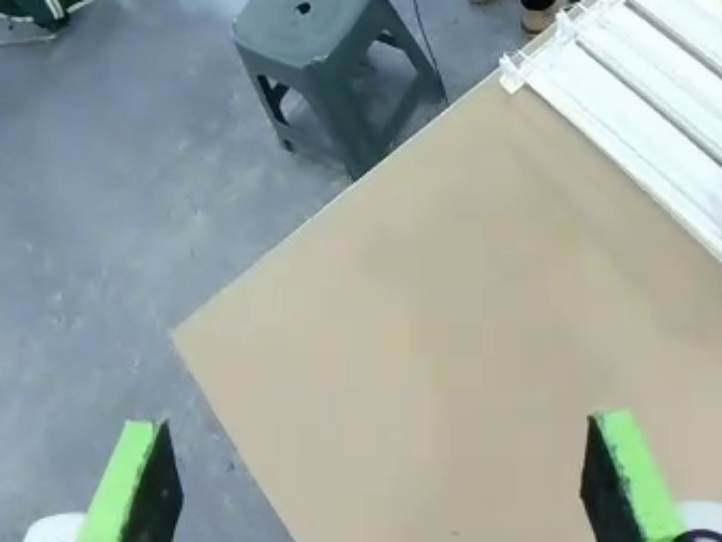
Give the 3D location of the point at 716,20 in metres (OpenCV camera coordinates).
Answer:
(0.362, -0.248, 0.696)

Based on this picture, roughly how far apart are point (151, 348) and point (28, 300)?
433 millimetres

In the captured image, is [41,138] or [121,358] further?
[41,138]

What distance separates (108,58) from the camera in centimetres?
219.0

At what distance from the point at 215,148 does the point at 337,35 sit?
62.8cm

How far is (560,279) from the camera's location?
665 millimetres

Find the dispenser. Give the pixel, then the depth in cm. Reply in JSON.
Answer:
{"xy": [637, 88], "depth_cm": 70.1}

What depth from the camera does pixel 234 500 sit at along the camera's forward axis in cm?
160.8

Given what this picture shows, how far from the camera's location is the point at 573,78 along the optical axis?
0.723 meters

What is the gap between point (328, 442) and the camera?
0.678 m

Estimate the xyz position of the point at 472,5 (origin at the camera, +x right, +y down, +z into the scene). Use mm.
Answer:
(286, -679, 1883)

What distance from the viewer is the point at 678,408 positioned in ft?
1.959

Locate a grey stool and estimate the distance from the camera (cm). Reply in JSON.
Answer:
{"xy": [326, 54], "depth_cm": 142.6}

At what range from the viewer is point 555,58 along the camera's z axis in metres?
0.736

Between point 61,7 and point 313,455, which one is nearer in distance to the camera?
point 313,455

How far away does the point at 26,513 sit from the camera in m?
1.724

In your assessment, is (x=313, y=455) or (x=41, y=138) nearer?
(x=313, y=455)

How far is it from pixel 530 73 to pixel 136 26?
1794mm

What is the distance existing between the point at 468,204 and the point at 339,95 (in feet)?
2.843
